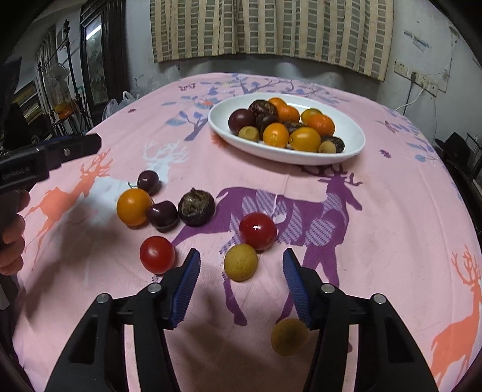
(1) If you kept only the pixel columns with index below width / 2, would the part of the white plate at (347, 130) still be visible?
Solution: No
(2) Of the left or right border of the picture, which does the white plate at (347, 130) sit away from?
Solution: Left
